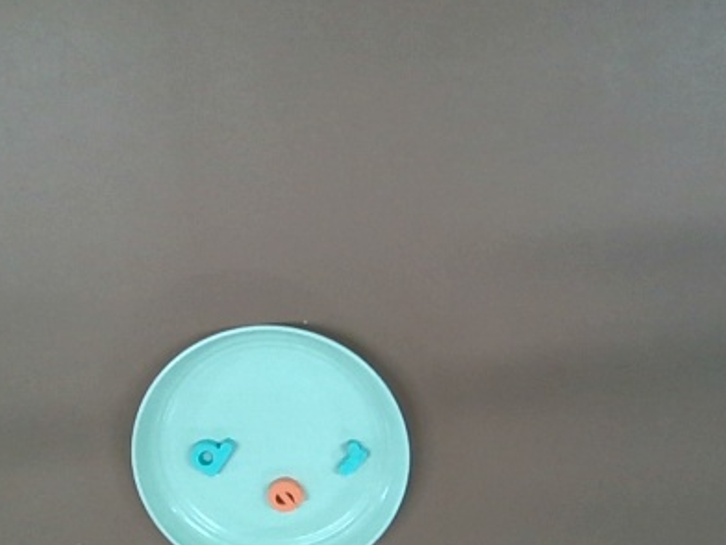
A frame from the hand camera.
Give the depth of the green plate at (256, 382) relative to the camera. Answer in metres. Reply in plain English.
The range from the camera to the green plate at (256, 382) is 0.502 m.

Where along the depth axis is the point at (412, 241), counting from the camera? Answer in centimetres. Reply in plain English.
The distance between the lens and the point at (412, 241) is 49.4 cm.

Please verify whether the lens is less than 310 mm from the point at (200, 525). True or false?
False.

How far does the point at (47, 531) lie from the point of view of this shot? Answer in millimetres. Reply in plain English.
The point at (47, 531) has a depth from the camera of 524 mm.

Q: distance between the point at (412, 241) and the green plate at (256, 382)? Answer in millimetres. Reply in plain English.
Measured in 3D, the distance from the point at (412, 241) to the green plate at (256, 382) is 147 mm.

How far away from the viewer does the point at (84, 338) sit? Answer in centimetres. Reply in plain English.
From where the picture was taken, the point at (84, 338) is about 50.1 cm away.

